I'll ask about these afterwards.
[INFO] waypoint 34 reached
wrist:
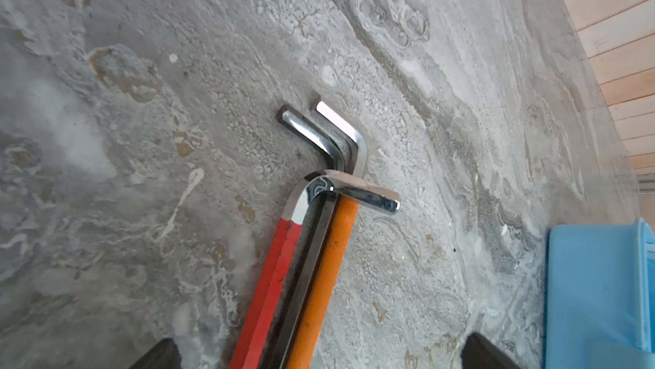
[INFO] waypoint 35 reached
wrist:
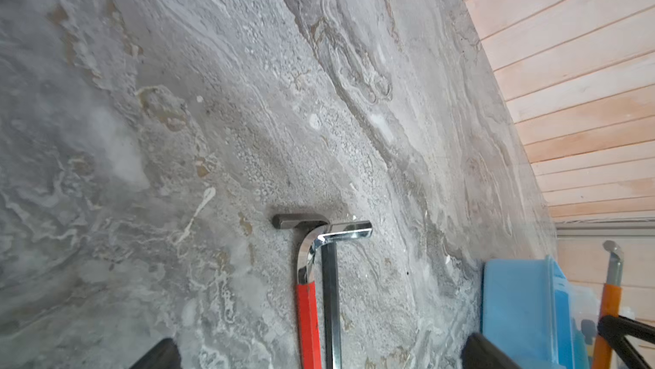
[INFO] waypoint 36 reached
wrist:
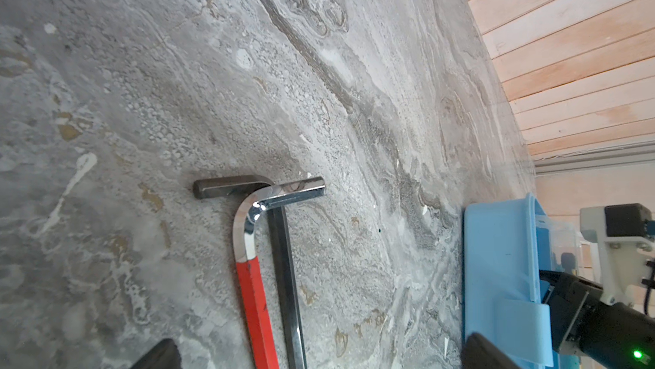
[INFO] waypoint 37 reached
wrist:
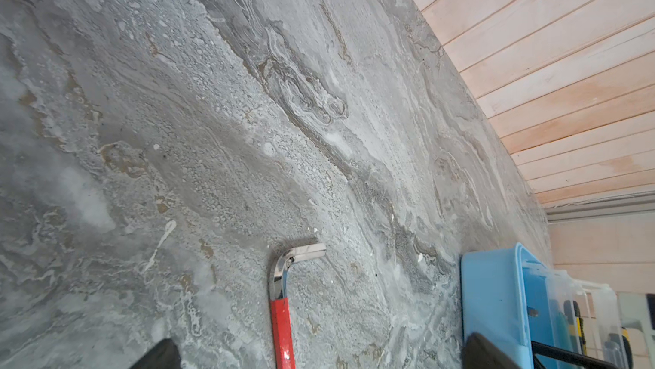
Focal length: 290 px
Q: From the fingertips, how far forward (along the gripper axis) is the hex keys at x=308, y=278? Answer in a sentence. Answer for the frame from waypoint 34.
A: The axial distance from the jaws to the hex keys at x=308, y=278 is 4.1 cm.
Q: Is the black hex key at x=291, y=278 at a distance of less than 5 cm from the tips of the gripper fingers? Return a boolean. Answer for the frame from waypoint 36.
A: False
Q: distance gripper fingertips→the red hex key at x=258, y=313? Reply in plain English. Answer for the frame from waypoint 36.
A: Straight-line range from the fingertips to the red hex key at x=258, y=313: 5.0 cm.
